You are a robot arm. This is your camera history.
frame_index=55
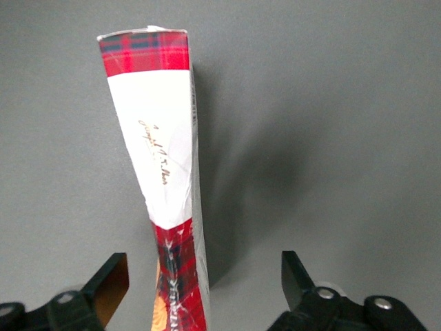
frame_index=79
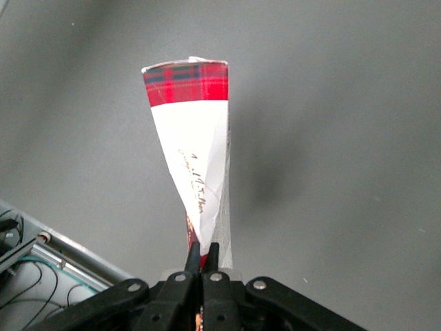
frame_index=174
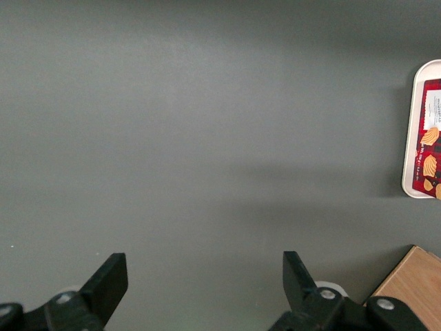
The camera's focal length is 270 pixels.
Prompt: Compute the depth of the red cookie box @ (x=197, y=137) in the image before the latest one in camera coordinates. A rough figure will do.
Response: 15 cm

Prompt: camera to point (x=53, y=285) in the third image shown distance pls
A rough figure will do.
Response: 64 cm

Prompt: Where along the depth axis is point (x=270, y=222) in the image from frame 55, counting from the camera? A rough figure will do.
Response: 25 cm

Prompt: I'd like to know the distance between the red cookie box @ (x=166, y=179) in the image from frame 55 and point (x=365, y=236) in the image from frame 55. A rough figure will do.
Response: 22 cm

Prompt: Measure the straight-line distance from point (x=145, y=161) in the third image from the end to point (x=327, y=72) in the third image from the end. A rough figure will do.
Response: 18 cm

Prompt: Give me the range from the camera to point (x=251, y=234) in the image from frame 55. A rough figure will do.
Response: 25 cm

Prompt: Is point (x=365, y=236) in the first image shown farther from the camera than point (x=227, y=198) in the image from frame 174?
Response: no

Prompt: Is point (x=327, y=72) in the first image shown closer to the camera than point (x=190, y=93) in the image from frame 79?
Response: no

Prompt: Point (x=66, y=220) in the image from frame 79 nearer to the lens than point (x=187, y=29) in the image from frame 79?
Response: no

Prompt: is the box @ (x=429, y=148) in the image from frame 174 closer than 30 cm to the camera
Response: no

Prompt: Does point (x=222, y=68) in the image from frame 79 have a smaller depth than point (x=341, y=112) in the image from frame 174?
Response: yes

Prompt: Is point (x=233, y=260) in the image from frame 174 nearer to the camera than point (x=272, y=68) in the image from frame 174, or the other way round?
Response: point (x=272, y=68) in the image from frame 174

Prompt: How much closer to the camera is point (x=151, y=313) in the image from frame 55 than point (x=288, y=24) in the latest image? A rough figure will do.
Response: 22 cm

